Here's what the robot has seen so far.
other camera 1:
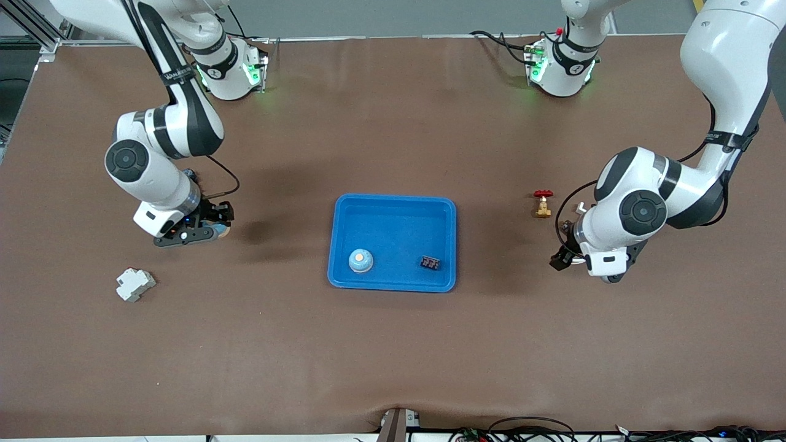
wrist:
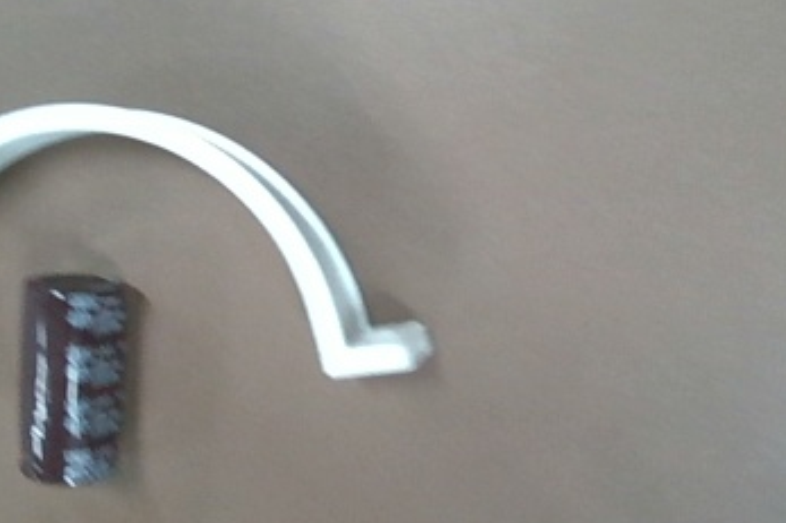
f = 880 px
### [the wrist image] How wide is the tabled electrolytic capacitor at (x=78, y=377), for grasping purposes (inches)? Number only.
1

